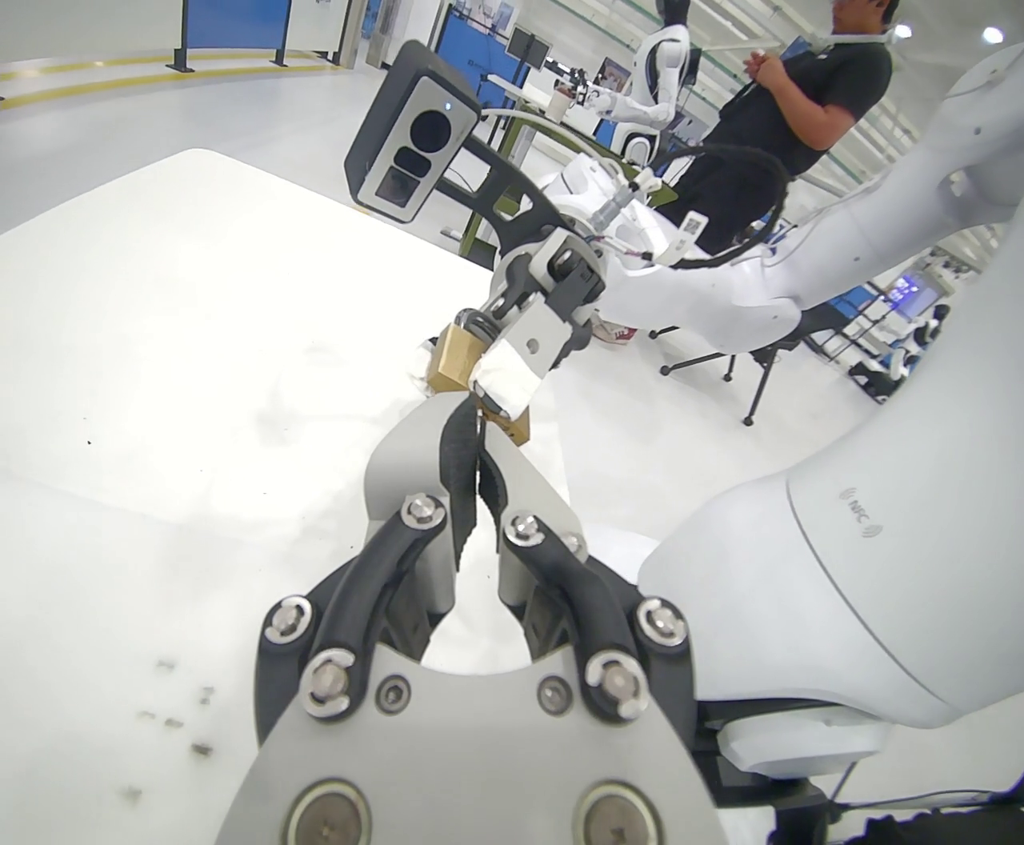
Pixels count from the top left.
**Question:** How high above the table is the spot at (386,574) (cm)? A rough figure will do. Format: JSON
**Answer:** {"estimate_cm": 20}

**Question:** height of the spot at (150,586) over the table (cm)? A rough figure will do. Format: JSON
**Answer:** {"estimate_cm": 0}

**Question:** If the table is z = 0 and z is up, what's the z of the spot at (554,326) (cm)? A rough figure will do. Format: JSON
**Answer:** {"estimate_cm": 21}

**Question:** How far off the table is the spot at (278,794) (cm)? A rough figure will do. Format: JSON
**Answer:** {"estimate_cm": 20}

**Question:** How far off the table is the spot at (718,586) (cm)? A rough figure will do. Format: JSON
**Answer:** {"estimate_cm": 6}

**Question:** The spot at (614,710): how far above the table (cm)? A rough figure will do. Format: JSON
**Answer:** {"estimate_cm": 22}

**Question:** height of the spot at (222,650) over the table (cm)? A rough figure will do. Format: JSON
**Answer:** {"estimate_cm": 0}

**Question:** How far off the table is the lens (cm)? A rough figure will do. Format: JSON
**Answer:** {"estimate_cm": 27}

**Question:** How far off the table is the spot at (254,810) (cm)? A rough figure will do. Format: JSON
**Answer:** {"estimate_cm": 20}

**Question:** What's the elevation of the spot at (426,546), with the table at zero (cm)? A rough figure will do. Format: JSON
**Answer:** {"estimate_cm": 20}

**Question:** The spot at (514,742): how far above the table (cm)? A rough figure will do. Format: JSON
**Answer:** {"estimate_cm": 21}

